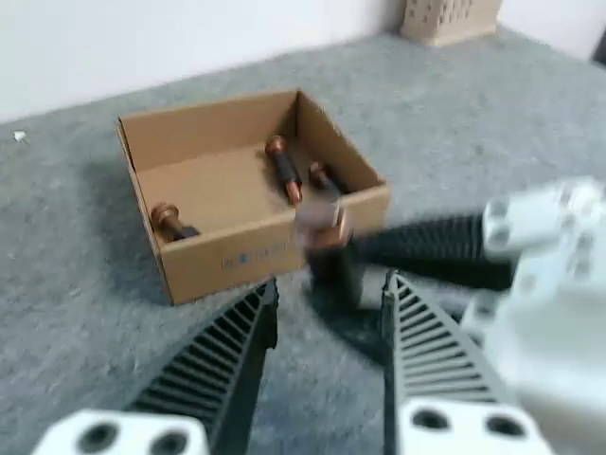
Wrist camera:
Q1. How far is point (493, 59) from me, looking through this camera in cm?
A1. Approx. 56.0 cm.

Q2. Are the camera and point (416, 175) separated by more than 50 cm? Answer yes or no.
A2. No.

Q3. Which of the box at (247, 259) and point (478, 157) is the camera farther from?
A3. Point (478, 157).

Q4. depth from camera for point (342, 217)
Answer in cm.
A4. Approx. 13.6 cm.

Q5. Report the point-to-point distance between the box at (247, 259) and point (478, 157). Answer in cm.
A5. Approx. 25.5 cm.

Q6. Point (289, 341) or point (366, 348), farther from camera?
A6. Point (289, 341).

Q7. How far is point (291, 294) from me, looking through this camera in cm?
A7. Approx. 28.1 cm.

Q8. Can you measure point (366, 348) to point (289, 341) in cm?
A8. Approx. 12.9 cm.

